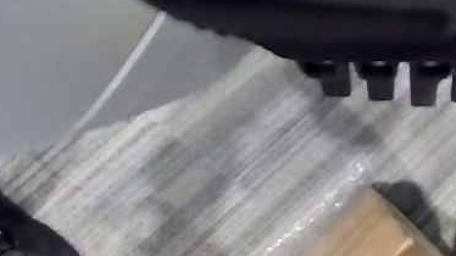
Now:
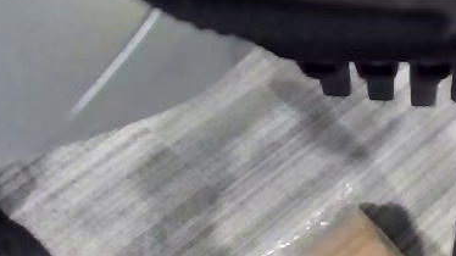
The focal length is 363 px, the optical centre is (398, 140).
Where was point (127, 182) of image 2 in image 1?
[141, 175]
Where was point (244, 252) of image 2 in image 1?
[263, 237]
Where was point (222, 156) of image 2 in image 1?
[231, 144]
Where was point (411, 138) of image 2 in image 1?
[419, 113]
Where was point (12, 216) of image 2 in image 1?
[34, 216]
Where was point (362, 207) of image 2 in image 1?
[375, 186]
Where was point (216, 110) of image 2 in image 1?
[220, 98]
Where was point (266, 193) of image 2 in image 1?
[278, 177]
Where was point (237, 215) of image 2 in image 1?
[251, 201]
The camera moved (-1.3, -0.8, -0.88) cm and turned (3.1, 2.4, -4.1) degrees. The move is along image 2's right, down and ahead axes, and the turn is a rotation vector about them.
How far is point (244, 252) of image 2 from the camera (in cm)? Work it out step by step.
Same point in image 1: (263, 237)
Lens distortion: small
With the camera's turn undone = (263, 237) rotated by (-3.1, -2.4, 4.1) degrees = (236, 249)
Disparity in x = 236 - 244 = -8 px, too small to triangulate
Estimated depth: about 67.8 cm
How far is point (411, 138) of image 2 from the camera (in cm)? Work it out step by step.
Same point in image 1: (419, 113)
Lens distortion: small
With the camera's turn undone = (419, 113) rotated by (-3.1, -2.4, 4.1) degrees = (405, 134)
Disparity in x = 405 - 411 = -6 px, too small to triangulate
Estimated depth: about 76.1 cm
